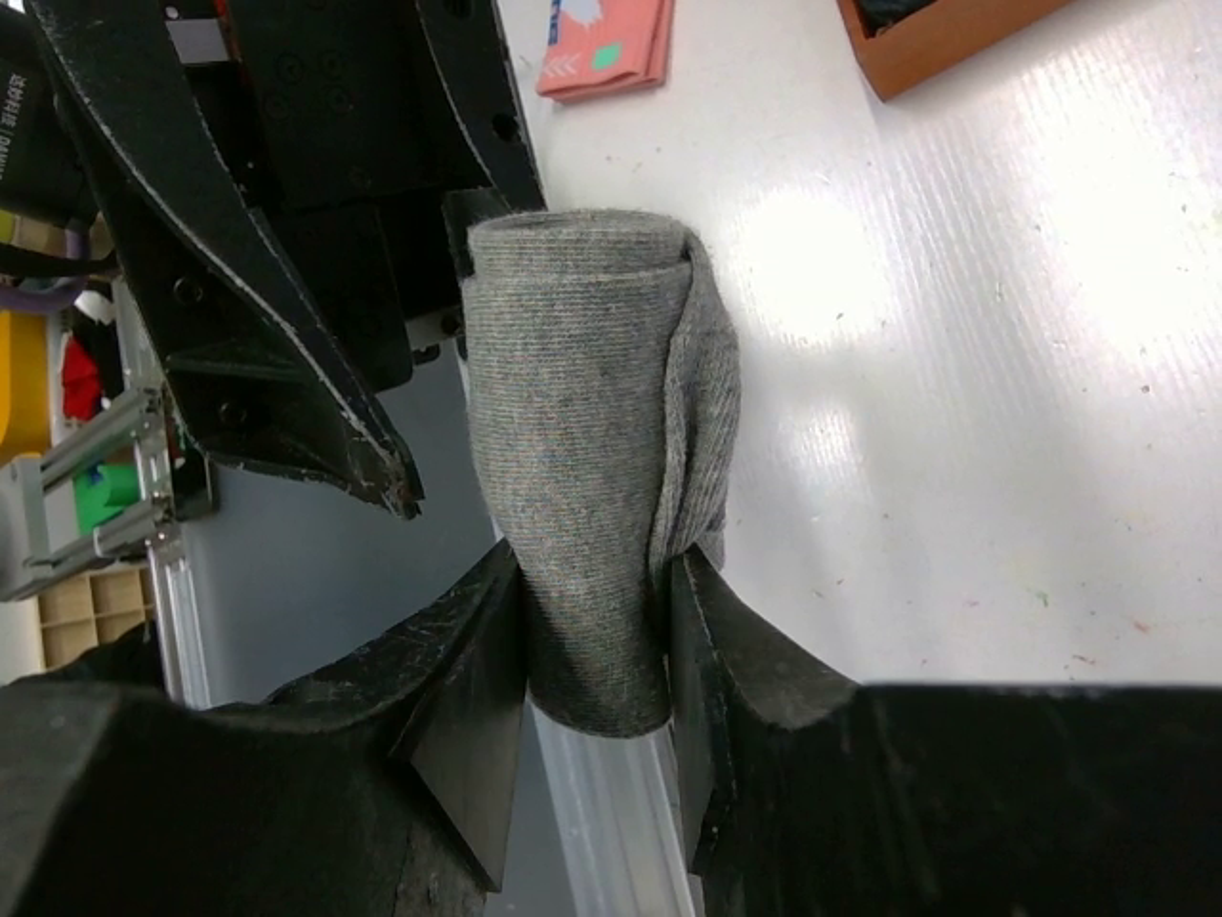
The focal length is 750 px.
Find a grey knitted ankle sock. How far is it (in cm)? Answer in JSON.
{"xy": [600, 333], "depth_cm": 11.7}
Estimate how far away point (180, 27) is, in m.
0.164
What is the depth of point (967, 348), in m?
0.366
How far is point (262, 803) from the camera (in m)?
0.043
